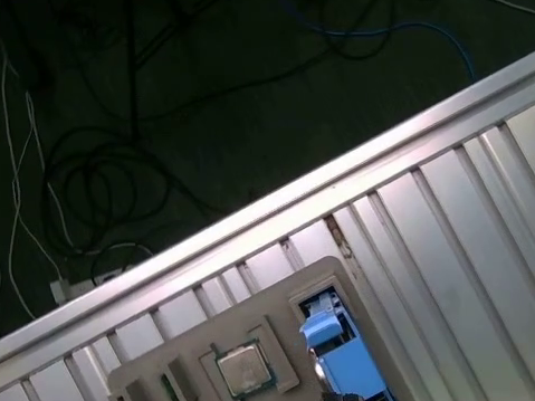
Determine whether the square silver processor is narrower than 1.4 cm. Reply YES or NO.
NO
